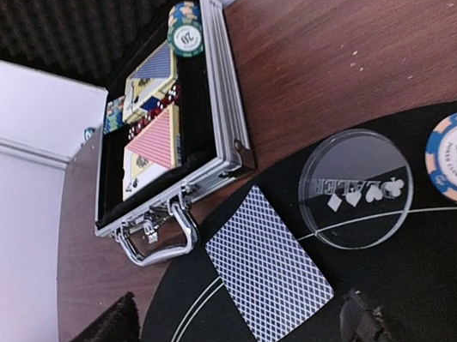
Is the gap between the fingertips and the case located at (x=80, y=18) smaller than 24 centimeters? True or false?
False.
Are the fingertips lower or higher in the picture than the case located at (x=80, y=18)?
Lower.
